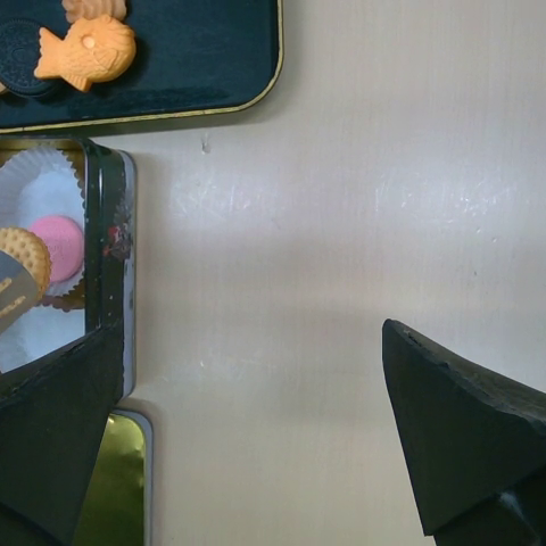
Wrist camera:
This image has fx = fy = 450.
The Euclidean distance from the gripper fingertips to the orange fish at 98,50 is 22 centimetres.
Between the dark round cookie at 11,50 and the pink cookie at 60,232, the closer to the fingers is the pink cookie.
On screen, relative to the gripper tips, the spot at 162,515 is lower.
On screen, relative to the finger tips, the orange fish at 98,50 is higher.
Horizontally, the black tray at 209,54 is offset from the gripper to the left.
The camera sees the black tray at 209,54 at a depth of 28 centimetres.
